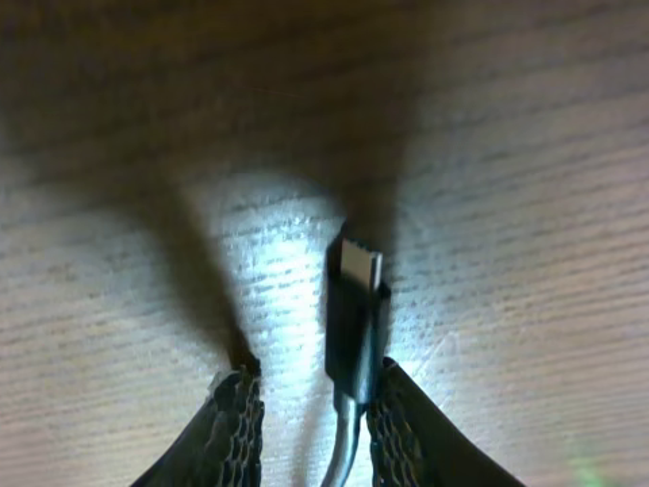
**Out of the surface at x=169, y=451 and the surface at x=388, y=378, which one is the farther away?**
The surface at x=388, y=378, I'd say.

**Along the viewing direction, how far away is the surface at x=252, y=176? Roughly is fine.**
The depth is 63mm.

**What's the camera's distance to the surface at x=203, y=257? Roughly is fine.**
71mm, roughly.

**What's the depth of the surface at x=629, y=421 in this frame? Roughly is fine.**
The camera is 129mm from the surface at x=629, y=421.

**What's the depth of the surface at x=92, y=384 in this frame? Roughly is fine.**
Depth: 89mm.

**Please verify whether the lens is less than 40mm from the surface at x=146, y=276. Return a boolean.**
false

